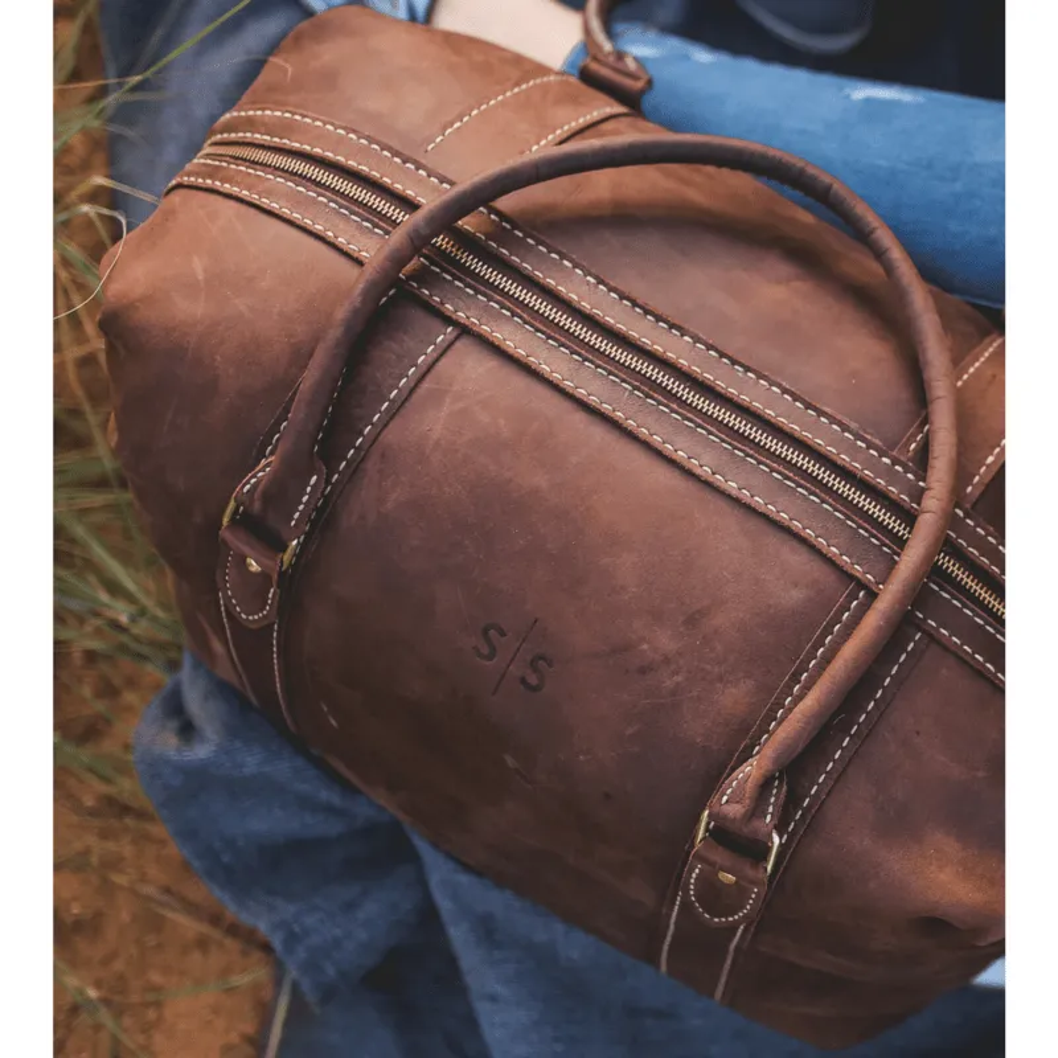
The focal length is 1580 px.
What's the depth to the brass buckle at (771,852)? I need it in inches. About 27.0 inches.
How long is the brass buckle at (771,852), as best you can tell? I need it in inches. About 1.5 inches.
